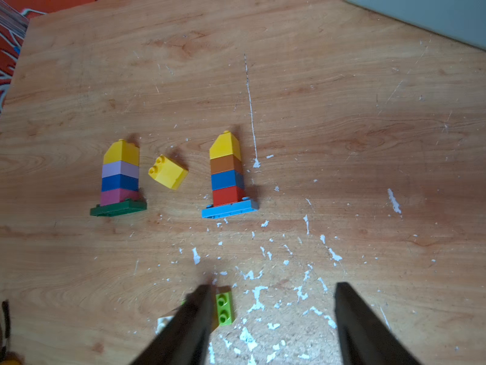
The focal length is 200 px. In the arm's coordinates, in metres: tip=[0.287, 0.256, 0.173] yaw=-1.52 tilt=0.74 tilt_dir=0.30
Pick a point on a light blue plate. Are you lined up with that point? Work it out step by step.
Light blue plate: at (231, 210)
Where the gripper would land, going straight down: (303, 257)
Offset right in the picture: about -0.083 m
Offset up in the picture: about 0.051 m
Picture right, in the arm's axes = (cos(yaw), sin(yaw)) = (cos(-1.52), sin(-1.52)) = (0.051, -0.999)
Picture up, in the arm's axes = (-sin(yaw), cos(yaw)) = (0.999, 0.051)
Move = offset right * picture right + offset up * picture up = -0.083 * (0.051, -0.999) + 0.051 * (0.999, 0.051) = (0.047, 0.086) m
Goal = tip + move = (0.287, 0.256) + (0.047, 0.086) = (0.334, 0.342) m
Distance to move = sqrt(0.047^2 + 0.086^2) = 0.098 m
Lined up (within 0.02 m)? 0.098 >= 0.02, so no
